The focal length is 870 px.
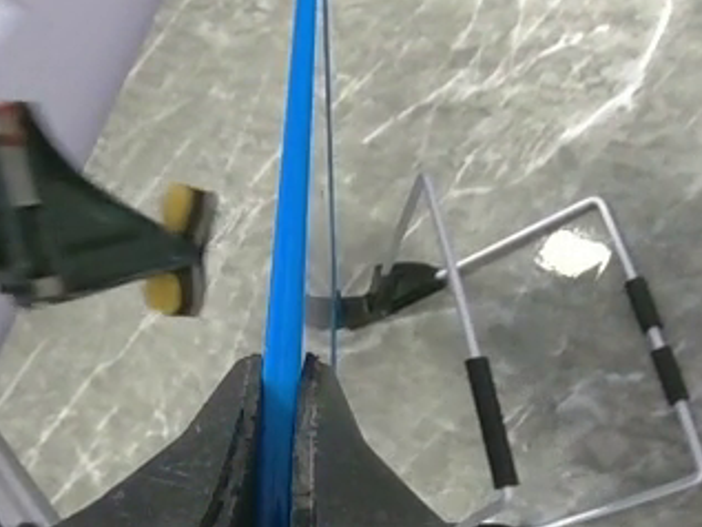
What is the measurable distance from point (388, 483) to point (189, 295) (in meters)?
0.397

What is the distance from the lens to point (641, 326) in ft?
1.365

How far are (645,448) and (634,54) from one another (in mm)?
205

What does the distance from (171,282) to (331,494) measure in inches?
15.74

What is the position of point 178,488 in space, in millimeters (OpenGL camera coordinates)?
(-18, -23, -89)

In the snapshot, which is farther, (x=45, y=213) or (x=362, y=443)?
(x=45, y=213)

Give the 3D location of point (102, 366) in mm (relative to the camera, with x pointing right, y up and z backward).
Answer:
(-200, -83, -691)

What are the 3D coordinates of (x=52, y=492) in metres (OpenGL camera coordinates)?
(-0.243, -0.186, -0.691)

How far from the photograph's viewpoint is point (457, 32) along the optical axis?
1.794ft

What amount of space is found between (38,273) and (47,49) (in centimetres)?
40.6

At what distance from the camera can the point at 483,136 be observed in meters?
0.511

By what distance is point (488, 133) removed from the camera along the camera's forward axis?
51.1cm

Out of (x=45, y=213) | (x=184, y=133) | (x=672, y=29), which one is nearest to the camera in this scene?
(x=45, y=213)

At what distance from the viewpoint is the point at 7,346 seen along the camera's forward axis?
794 millimetres

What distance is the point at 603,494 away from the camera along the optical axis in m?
0.412

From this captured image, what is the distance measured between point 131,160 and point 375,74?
262 mm

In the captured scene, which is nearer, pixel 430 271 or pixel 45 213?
pixel 45 213

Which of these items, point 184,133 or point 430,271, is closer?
point 430,271

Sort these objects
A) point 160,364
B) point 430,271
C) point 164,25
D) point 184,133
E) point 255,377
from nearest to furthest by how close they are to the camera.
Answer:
point 255,377 < point 430,271 < point 160,364 < point 184,133 < point 164,25

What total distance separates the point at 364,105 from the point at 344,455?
49.7 cm

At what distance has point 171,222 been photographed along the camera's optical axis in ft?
1.554

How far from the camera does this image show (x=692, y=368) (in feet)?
1.320

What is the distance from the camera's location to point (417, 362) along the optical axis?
0.499 meters
